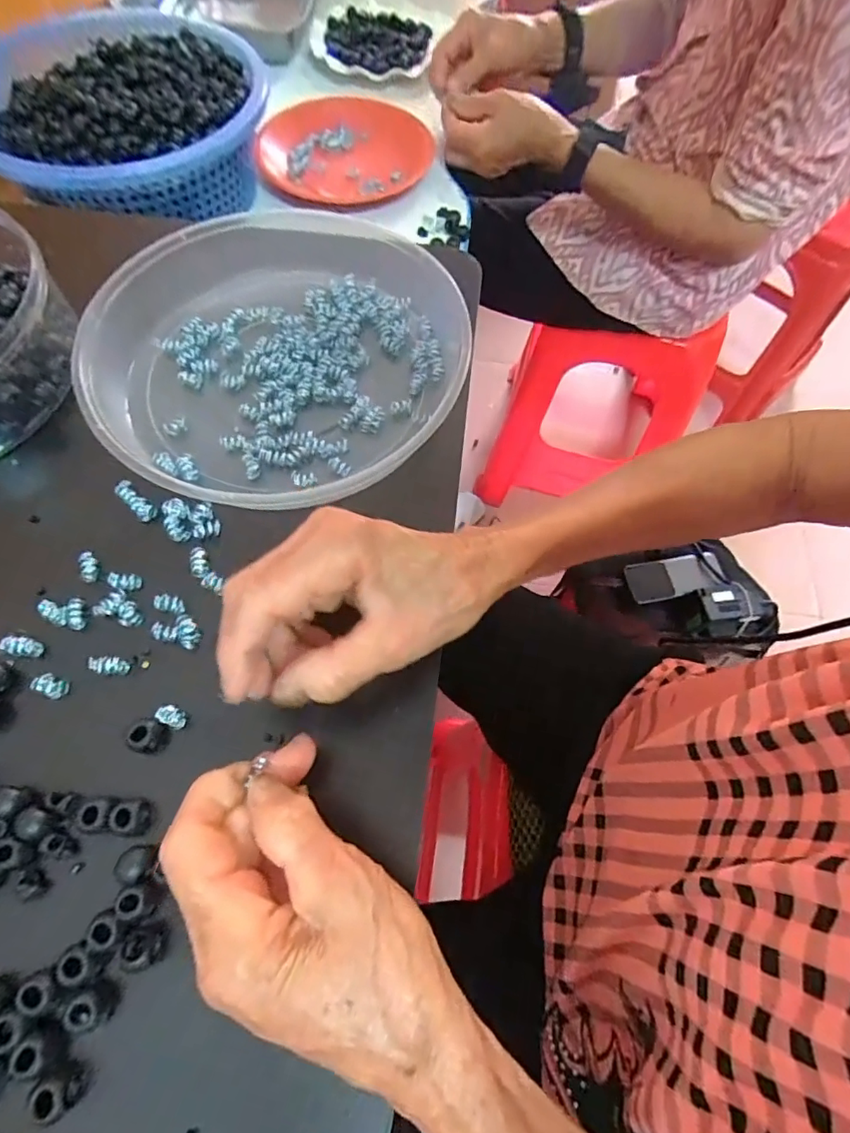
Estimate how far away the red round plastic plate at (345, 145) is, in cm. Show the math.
Opposite edges: (254, 144), (435, 156)
Actual size ~ 20.6 cm
Size in the image = sqrt((435 - 254)**2 + (156 - 144)**2) = 181 px
Focal length ~ 540 px
Distance from the camera = focal length * actual size / size in the image = 540 * 20.6 / 181 = 61.5 cm
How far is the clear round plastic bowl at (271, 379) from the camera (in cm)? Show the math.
Opposite edges: (72, 354), (472, 354)
Actual size ~ 25.9 cm
Size in the image = 472 - 72 = 400 px
Distance from the camera = focal length * actual size / size in the image = 540 * 25.9 / 400 = 35.0 cm
